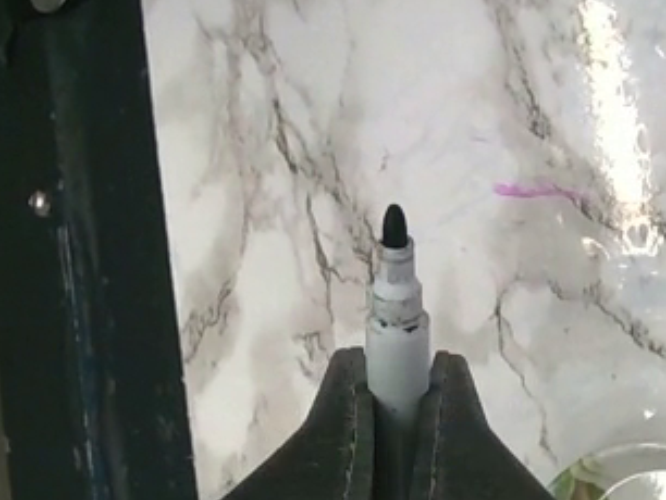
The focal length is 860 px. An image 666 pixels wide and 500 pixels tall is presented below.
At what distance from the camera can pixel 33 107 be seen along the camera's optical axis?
41.9 centimetres

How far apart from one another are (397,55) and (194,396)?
161mm

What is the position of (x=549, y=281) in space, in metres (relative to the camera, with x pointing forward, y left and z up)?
(0.262, -0.068, -0.010)

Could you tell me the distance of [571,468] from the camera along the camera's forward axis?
236 mm

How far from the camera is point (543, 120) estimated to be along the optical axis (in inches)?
10.38

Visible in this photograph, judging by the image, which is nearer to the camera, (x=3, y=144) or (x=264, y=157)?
(x=264, y=157)

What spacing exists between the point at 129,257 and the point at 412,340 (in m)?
0.268

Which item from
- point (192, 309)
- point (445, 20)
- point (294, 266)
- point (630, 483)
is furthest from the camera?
point (192, 309)

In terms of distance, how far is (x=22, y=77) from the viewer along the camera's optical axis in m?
0.423

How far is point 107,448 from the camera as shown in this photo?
388mm

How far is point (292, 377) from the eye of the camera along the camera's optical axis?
1.069 feet

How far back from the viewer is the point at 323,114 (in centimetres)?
31.8

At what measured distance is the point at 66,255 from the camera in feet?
1.328

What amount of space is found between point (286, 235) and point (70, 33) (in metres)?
0.155

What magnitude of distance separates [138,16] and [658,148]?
0.235m

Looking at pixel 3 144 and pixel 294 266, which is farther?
pixel 3 144

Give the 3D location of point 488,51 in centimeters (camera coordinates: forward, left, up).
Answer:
(27.6, -5.1, 6.5)

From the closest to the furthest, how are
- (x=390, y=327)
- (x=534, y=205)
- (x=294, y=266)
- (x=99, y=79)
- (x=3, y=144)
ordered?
(x=390, y=327)
(x=534, y=205)
(x=294, y=266)
(x=99, y=79)
(x=3, y=144)

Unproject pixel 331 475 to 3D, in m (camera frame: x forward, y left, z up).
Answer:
(0.092, 0.000, -0.024)

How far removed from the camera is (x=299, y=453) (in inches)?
3.93

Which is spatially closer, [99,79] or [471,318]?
[471,318]

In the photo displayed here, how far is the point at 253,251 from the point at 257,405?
60 millimetres

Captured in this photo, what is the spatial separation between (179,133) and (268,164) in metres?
0.051
